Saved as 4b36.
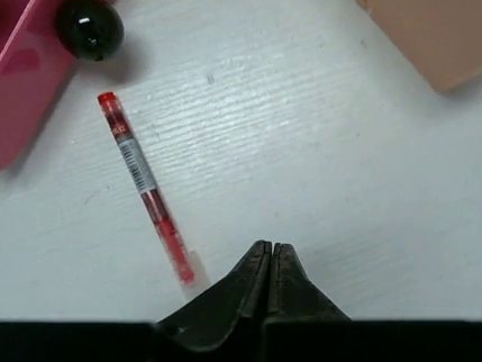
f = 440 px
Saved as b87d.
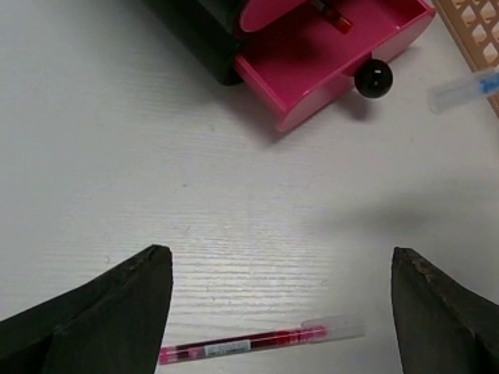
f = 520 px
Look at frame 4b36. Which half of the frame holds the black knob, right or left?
left
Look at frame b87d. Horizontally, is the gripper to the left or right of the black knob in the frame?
left
